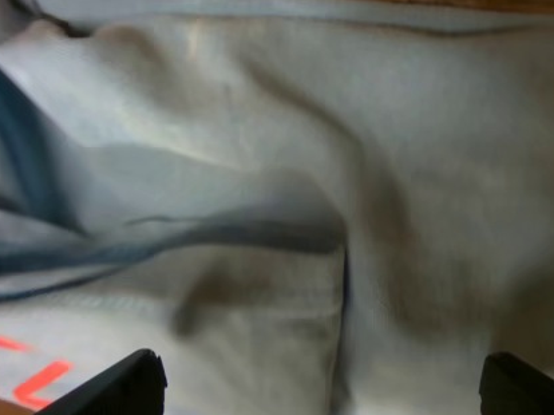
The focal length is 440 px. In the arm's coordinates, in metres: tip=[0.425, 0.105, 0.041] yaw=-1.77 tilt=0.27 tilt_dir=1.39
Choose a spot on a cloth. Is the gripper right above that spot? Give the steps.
Cloth: pixel (327, 194)
Where the gripper would land: (356, 279)
Offset right in the image ≈ -0.010 m
Offset up in the image ≈ 0.024 m
Image right, in the arm's axes = (cos(yaw), sin(yaw)) = (cos(-1.77), sin(-1.77)) = (-0.198, -0.980)
Image up, in the arm's axes = (-sin(yaw), cos(yaw)) = (0.980, -0.198)
Move = offset right × image right + offset up × image up = -0.010 × (-0.198, -0.980) + 0.024 × (0.980, -0.198) = (0.025, 0.005) m
Goal = tip + move = (0.425, 0.105) + (0.025, 0.005) = (0.450, 0.110) m
Length of the move = √(0.025² + 0.005²) = 0.025 m
Lined up (within 0.02 m)? 0.025 ≥ 0.02, so no
